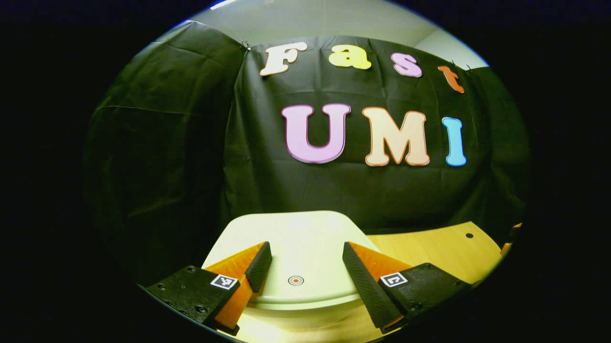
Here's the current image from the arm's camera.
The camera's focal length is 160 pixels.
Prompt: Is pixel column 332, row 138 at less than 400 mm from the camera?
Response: no

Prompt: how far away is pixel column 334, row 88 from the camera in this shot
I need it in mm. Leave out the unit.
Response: 588

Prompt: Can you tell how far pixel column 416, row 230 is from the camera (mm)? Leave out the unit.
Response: 614

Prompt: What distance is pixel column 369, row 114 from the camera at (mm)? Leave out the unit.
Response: 576

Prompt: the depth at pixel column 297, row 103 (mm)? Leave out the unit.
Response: 633

